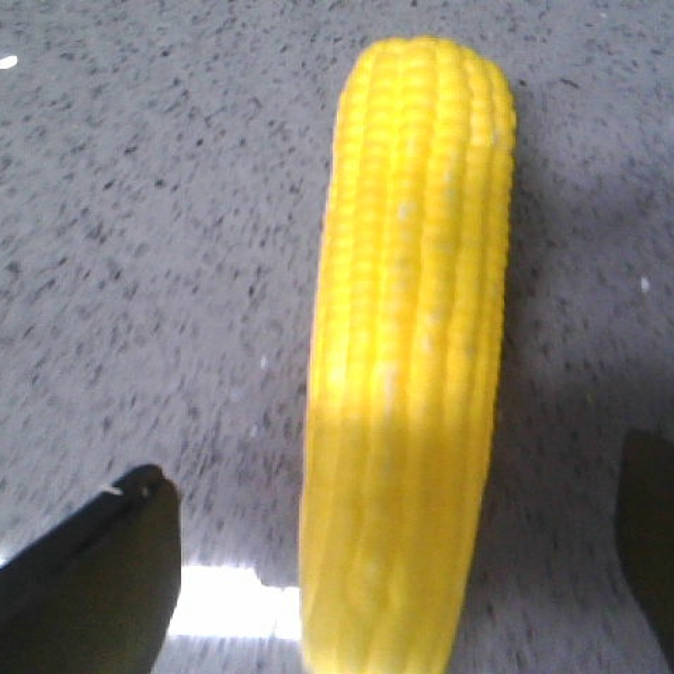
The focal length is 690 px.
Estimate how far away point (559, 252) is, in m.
0.21
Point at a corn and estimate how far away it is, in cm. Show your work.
Pixel: (409, 322)
Opposite edges: (312, 351), (498, 365)
Size in pixels = sqrt((498 - 312)^2 + (365 - 351)^2) = 187 px
Physical size ≈ 4.6 cm
Distance from the camera = focal length * physical size / size in pixels = 690 * 4.6 / 187 = 17.0 cm
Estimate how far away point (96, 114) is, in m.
0.22
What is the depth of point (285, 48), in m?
0.22
